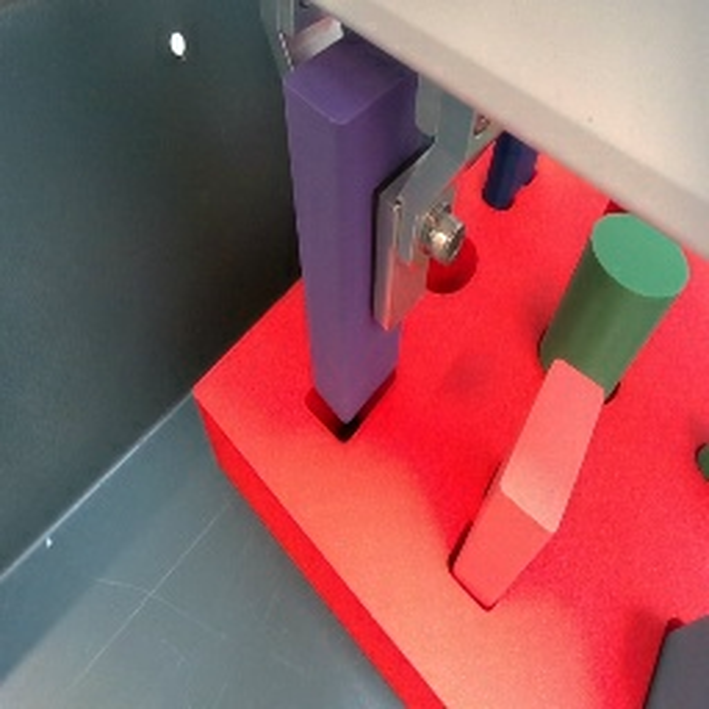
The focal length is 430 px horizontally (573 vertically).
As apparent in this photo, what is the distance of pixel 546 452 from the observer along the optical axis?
0.367ft

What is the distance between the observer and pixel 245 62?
21.1 cm

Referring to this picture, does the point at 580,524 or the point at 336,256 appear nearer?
the point at 336,256

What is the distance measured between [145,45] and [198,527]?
0.159 meters

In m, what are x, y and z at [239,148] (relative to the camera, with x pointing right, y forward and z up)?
(-0.055, 0.221, 0.080)

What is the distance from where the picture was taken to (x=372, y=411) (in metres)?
0.177

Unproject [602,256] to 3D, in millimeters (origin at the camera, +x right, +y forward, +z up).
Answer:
(89, 149, 26)

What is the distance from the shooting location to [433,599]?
0.470 ft

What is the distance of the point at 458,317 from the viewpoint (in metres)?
0.200

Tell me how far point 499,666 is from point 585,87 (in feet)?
0.415

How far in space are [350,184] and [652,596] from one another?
144mm

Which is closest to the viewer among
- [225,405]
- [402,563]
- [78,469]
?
[402,563]

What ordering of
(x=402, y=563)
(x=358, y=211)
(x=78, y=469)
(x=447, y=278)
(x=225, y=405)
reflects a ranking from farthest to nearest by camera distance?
1. (x=447, y=278)
2. (x=78, y=469)
3. (x=225, y=405)
4. (x=402, y=563)
5. (x=358, y=211)

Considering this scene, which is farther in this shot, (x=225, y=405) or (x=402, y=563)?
(x=225, y=405)

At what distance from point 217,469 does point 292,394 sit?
2.50 inches

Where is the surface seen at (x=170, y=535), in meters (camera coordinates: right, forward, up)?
(-0.082, 0.199, -0.063)

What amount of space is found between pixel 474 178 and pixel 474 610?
17.9 centimetres

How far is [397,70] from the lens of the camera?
0.104 metres

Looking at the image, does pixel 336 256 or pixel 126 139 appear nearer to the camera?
pixel 336 256

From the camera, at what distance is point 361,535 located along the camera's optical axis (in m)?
0.153

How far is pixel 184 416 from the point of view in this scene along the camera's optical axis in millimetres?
228

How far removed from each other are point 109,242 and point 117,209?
0.011 meters

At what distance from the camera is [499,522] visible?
0.376ft
